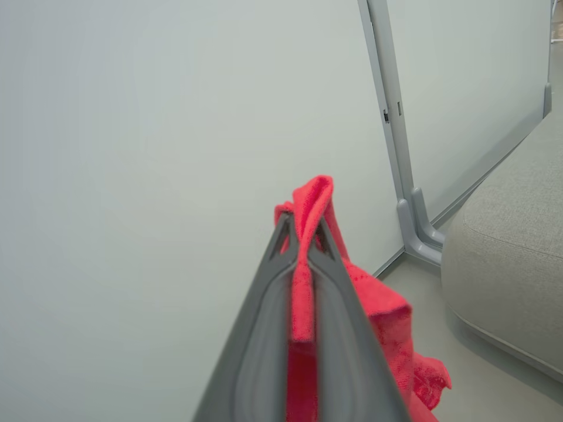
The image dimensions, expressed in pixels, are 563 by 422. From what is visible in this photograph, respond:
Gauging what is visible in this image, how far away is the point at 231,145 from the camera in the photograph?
50.0cm

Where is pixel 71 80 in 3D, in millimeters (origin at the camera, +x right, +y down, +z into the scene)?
(-265, -166, 355)

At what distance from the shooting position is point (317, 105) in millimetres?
575

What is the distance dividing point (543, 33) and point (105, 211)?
5.105 feet

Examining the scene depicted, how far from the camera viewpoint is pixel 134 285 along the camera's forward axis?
0.479 m

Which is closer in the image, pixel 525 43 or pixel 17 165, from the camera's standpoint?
pixel 17 165

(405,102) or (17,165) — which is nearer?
(17,165)

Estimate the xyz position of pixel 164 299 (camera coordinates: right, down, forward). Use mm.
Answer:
(-206, 157, 514)

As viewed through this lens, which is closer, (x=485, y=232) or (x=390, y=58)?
(x=485, y=232)

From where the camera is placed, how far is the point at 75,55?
349 millimetres

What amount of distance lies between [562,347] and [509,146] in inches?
36.55

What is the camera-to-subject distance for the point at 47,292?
0.415 m

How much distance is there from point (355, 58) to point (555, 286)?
1.790 feet

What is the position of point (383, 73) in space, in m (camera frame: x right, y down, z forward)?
(0.244, -0.329, 0.656)

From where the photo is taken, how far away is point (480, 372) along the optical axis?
0.582 metres

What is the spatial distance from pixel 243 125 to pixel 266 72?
10.2 centimetres

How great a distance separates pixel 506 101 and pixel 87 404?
1445 millimetres

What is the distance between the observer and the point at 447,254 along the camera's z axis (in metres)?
0.557

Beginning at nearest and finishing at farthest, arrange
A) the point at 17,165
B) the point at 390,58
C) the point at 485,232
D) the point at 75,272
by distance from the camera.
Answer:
1. the point at 17,165
2. the point at 75,272
3. the point at 485,232
4. the point at 390,58

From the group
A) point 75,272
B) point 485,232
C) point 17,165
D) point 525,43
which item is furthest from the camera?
point 525,43

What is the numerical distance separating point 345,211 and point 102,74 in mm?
540

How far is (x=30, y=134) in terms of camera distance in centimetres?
35.1

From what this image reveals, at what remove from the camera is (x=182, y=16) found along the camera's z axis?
15.66 inches
